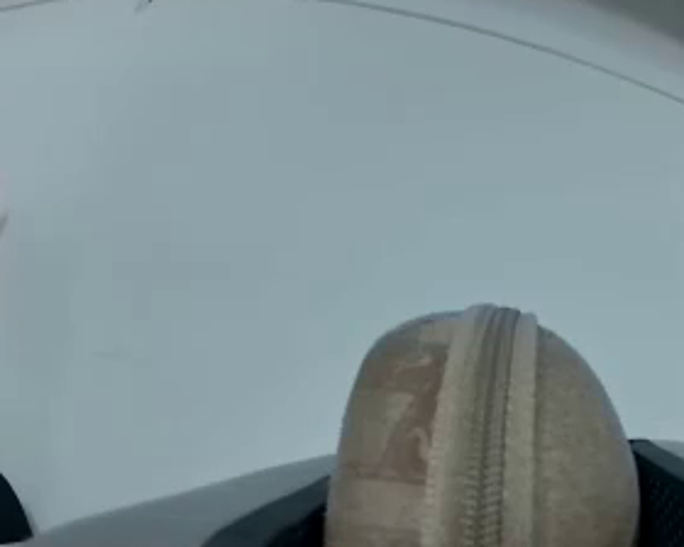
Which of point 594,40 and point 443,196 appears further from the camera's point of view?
point 594,40

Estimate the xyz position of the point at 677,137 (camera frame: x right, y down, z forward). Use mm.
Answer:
(970, -445, 761)

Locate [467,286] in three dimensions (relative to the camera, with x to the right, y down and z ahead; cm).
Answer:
(24.8, 2.8, 71.8)

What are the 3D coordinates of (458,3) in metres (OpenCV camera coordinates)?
(0.281, -0.834, 0.958)

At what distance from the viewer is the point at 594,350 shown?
25.32 inches

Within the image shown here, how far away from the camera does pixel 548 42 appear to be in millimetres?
889

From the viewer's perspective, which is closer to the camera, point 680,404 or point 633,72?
point 680,404

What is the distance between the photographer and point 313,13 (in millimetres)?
976

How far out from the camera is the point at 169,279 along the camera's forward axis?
795 mm

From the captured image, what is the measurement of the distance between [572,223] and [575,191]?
9.1cm

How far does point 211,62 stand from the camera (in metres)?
0.952

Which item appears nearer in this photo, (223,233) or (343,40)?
(223,233)

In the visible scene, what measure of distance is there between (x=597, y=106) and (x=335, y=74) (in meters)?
0.723

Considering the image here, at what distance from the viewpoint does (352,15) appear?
96.0cm

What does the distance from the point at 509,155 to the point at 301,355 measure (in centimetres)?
63.9

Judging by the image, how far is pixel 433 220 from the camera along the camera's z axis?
765mm

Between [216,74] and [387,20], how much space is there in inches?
18.68

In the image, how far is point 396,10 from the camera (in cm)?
95.9

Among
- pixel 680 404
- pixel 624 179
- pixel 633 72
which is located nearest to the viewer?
pixel 680 404

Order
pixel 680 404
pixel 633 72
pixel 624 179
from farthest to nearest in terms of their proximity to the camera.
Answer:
pixel 633 72 → pixel 624 179 → pixel 680 404

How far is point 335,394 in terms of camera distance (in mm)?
695

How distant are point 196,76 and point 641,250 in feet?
3.966

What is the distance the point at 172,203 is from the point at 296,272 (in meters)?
0.326
